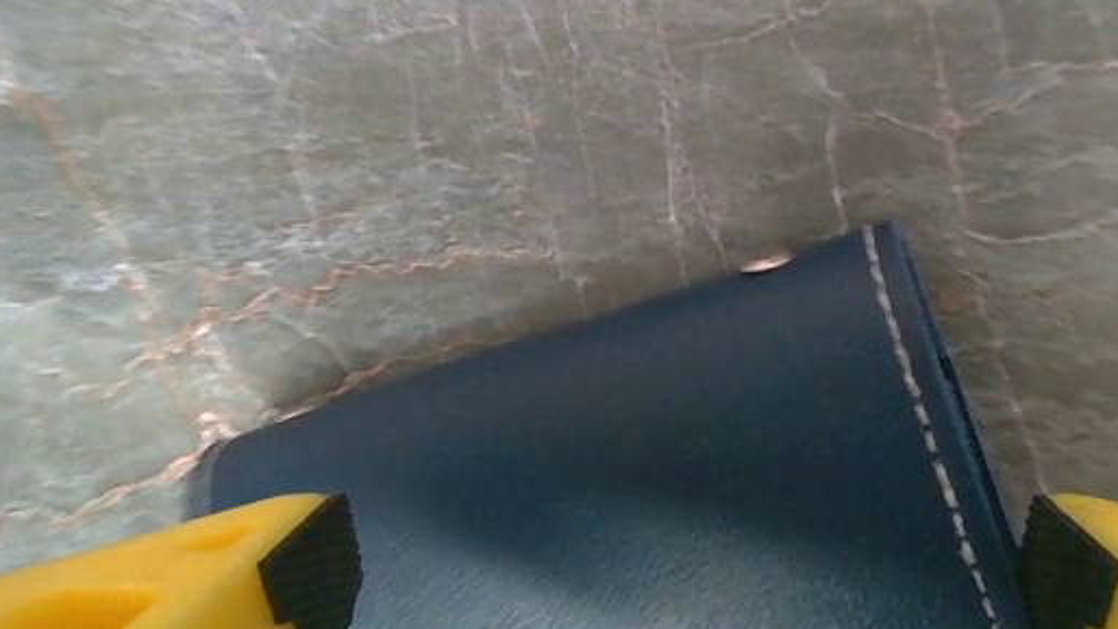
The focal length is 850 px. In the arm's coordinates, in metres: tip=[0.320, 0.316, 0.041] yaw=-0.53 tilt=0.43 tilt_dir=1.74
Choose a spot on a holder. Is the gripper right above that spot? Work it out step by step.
Holder: at (675, 440)
Going straight down, the gripper lands at: (705, 500)
Offset right in the image ≈ -0.004 m
Offset up in the image ≈ 0.007 m
Image right, in the arm's axes = (cos(yaw), sin(yaw)) = (cos(-0.53), sin(-0.53)) = (0.863, -0.506)
Image up, in the arm's axes = (-sin(yaw), cos(yaw)) = (0.506, 0.863)
Move = offset right * image right + offset up * image up = -0.004 * (0.863, -0.506) + 0.007 * (0.506, 0.863) = (0.000, 0.008) m
Target = tip + move = (0.320, 0.316) + (0.000, 0.008) = (0.320, 0.324) m
Distance to move = sqrt(0.000^2 + 0.008^2) = 0.008 m
Lined up (within 0.02 m)? 0.008 < 0.02, so yes
